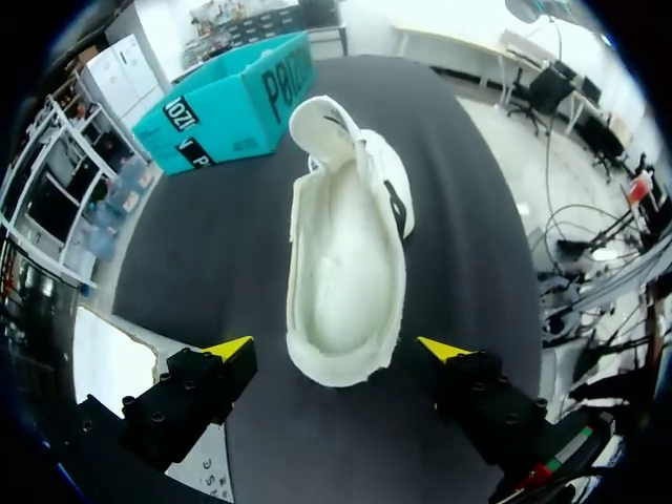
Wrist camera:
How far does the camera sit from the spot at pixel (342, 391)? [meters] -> Roughly 0.188 meters.
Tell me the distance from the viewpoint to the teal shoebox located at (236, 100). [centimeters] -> Roughly 22.8 centimeters.
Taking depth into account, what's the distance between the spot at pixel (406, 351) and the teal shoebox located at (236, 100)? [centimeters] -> Roughly 37.5 centimeters.
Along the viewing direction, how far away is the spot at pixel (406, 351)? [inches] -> Roughly 7.7 inches.
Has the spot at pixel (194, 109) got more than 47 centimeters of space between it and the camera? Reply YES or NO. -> NO.
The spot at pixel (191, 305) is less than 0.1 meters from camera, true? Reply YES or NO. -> NO.
